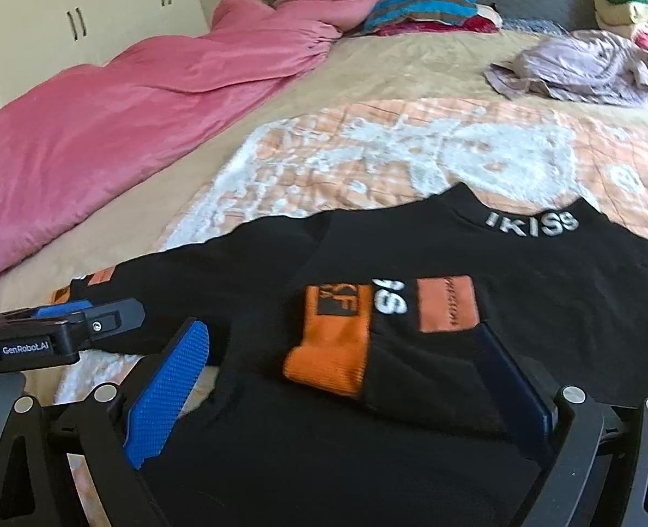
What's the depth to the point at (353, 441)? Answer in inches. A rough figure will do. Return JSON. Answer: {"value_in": 7}
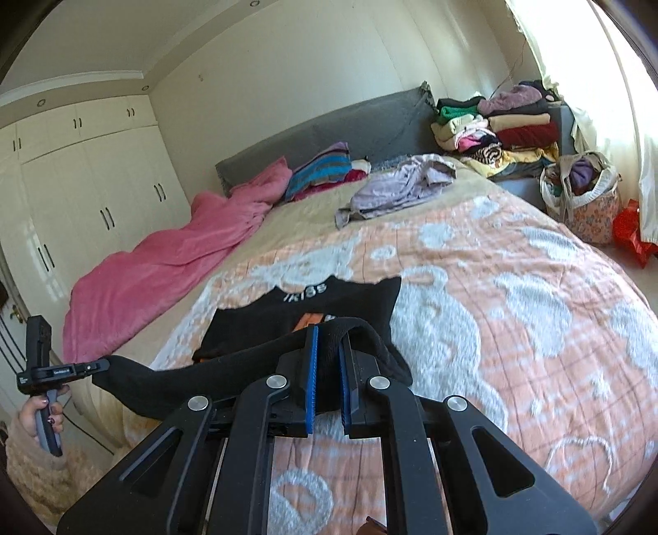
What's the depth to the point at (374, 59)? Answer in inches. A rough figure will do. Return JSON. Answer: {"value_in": 65}
